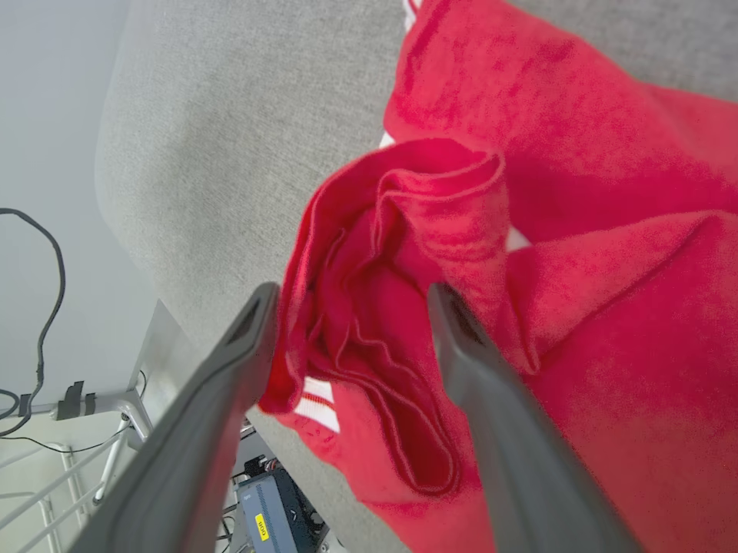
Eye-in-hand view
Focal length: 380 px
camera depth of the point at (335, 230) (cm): 11.4
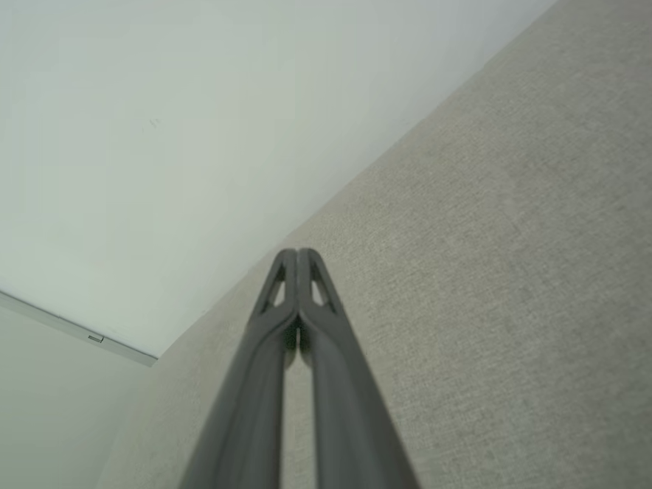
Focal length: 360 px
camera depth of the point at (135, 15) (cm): 48.7
